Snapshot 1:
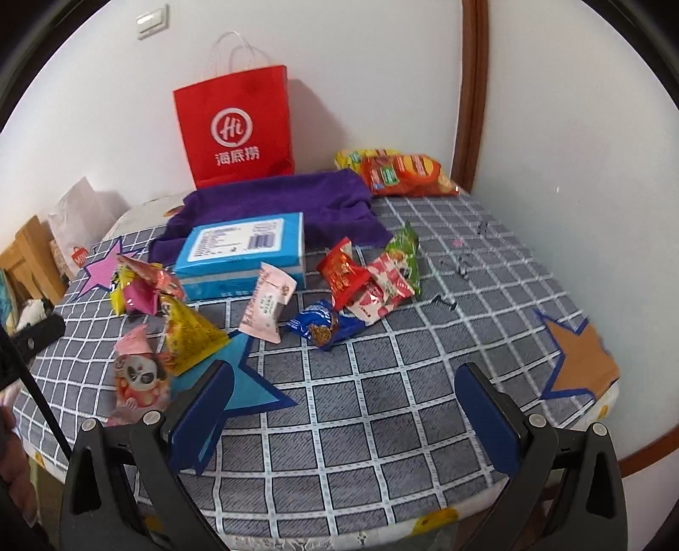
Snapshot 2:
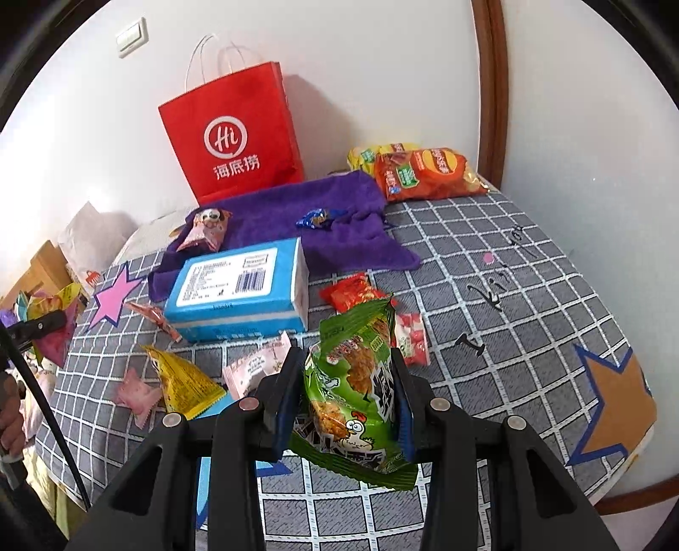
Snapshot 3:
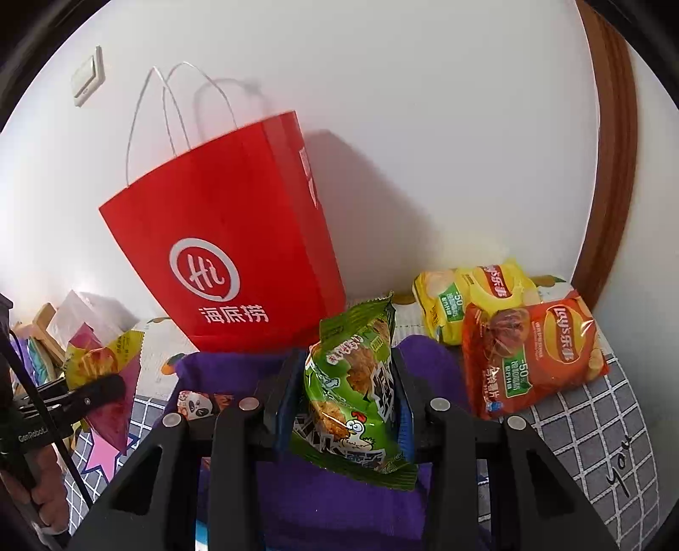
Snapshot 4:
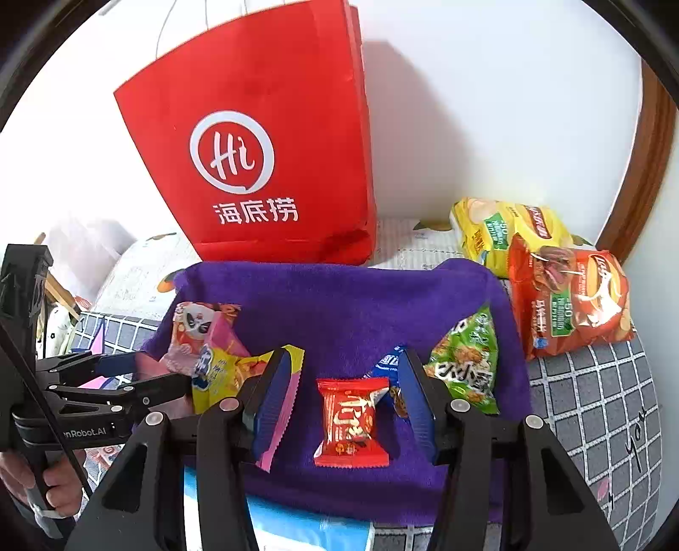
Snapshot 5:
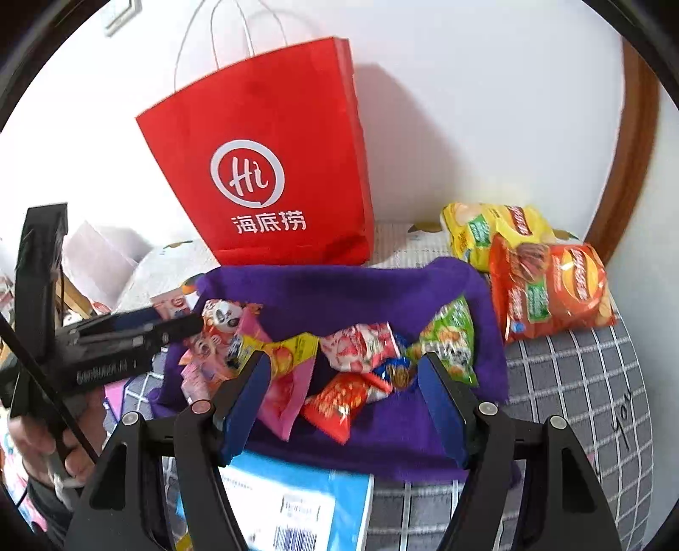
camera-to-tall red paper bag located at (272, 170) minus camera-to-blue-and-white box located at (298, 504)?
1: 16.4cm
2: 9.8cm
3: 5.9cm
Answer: 2
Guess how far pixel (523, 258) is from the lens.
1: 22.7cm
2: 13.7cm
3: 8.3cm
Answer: 1
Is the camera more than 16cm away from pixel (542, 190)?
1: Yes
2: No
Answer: 1
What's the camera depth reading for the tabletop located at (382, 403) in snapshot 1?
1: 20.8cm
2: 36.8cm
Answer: 1
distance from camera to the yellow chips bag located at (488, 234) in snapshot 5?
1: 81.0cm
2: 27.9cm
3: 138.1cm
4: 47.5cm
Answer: 2
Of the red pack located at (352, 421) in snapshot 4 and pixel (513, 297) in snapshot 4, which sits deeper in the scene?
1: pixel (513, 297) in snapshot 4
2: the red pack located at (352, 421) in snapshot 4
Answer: 1
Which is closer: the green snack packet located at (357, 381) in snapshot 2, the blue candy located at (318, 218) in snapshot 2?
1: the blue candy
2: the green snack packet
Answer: 2
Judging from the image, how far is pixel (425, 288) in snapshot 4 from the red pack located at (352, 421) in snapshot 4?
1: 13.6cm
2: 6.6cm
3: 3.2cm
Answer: 1
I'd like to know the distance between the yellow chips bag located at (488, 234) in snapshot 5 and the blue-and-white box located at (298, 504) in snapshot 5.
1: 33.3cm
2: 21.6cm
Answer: 1
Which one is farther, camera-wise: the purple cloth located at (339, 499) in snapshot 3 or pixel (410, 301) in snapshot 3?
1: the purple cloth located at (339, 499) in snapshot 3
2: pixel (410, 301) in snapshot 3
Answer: 2
